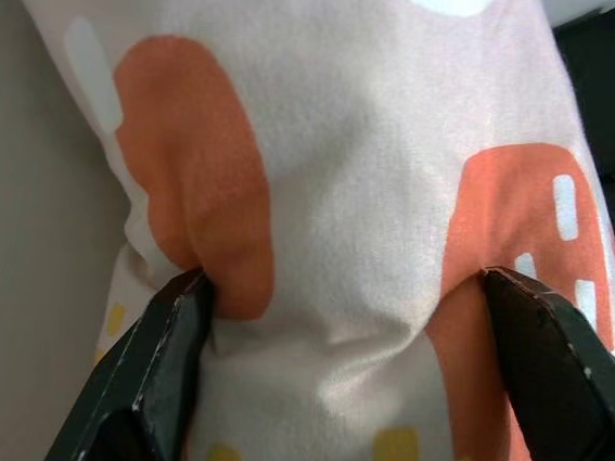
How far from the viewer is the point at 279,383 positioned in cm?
8.2

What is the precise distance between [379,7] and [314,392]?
0.233ft

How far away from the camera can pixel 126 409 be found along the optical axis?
0.214 feet

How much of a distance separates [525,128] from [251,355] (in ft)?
0.28

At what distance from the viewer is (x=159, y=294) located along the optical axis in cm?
8.6

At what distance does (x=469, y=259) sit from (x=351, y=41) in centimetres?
5.1

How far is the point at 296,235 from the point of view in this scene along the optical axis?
0.08 meters

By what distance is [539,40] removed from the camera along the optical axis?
0.390ft

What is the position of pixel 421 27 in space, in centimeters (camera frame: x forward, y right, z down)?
(8.8, 2.2, -4.0)

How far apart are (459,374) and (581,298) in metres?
0.04

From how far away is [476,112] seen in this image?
100mm

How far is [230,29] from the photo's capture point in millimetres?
79

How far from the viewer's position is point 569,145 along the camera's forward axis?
0.383ft

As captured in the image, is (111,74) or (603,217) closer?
(111,74)

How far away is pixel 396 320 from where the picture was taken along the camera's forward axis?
83 millimetres

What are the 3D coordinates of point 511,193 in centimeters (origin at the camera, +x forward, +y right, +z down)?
(10.8, 5.0, -0.9)

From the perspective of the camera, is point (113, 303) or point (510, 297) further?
point (113, 303)

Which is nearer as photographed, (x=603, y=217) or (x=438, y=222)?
(x=438, y=222)

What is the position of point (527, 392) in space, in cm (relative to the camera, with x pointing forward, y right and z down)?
(8.2, 4.1, 3.0)

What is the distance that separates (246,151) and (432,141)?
35mm
